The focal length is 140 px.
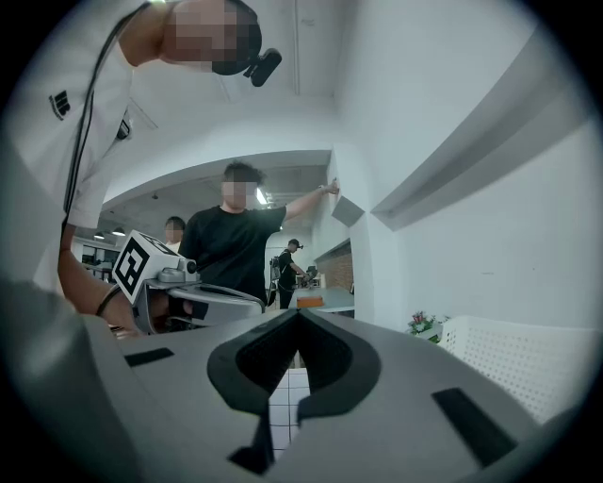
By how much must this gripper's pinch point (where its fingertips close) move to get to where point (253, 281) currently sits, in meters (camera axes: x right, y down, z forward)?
(-0.249, 0.179, 0.623)

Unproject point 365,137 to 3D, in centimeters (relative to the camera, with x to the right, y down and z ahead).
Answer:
(47.2, -74.8, 84.8)

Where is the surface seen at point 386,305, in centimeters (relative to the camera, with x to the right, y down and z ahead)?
(57.8, 44.4, 80.9)

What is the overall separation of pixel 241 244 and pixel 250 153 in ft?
3.268

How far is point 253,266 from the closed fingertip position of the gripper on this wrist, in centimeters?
68.5

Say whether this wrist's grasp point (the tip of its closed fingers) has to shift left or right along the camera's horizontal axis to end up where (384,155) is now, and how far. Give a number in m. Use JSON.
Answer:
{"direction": "right", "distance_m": 0.486}

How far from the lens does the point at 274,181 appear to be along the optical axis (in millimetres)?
3322

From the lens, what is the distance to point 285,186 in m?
3.540

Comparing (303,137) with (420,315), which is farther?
(303,137)

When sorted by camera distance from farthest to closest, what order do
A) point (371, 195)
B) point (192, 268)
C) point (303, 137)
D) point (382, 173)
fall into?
point (303, 137) > point (371, 195) > point (382, 173) > point (192, 268)

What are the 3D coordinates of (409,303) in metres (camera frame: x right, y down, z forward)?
(0.692, 0.409, 0.720)

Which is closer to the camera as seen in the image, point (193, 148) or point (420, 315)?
point (420, 315)

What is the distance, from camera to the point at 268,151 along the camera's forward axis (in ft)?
3.886

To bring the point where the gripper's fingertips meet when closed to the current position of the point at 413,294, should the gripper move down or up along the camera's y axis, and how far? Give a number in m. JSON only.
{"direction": "down", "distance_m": 0.288}

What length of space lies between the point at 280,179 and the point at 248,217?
2.842 m

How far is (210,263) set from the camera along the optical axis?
2.072 ft

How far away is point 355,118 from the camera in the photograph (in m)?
0.919

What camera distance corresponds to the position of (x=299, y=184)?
342.4cm

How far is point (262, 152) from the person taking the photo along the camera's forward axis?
3.884 ft

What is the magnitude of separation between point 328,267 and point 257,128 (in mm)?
3134

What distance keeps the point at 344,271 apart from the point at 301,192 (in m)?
2.170

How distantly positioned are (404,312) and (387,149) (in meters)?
1.017

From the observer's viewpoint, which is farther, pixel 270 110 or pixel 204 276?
pixel 270 110

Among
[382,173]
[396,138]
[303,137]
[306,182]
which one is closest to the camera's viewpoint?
[396,138]

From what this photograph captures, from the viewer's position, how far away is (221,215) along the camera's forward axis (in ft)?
2.263

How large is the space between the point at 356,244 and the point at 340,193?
0.457 m

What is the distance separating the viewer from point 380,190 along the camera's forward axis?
77.4cm
